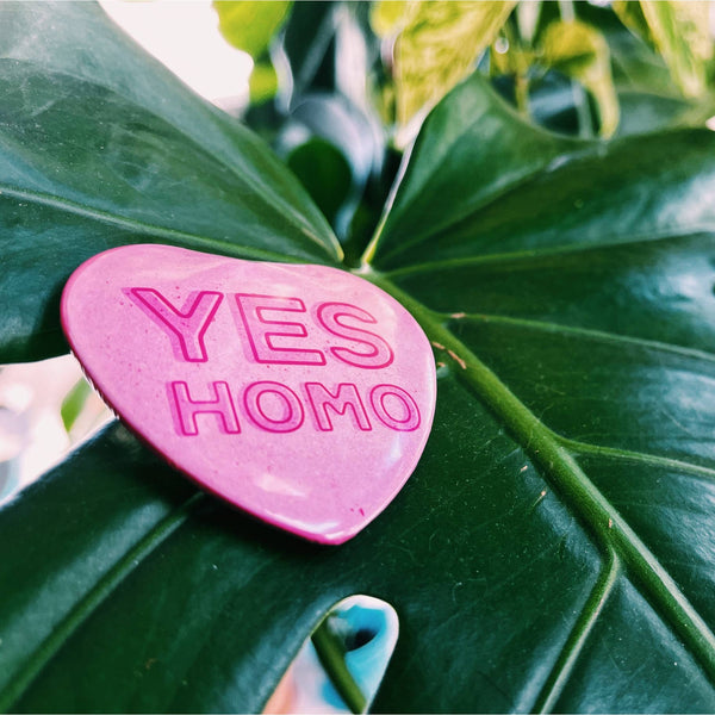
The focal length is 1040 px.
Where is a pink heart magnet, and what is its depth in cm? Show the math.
Pixel: (261, 380)
Endpoints: (64, 287), (418, 455)
Size in the image = √((418 - 64)² + (455 - 287)²) = 392 px
Actual size ≈ 5.3 cm
Distance = focal length · actual size / size in the image = 1040 · 5.3 / 392 = 14.1 cm
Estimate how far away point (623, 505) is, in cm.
15.1
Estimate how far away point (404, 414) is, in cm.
14.9
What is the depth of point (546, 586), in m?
0.140
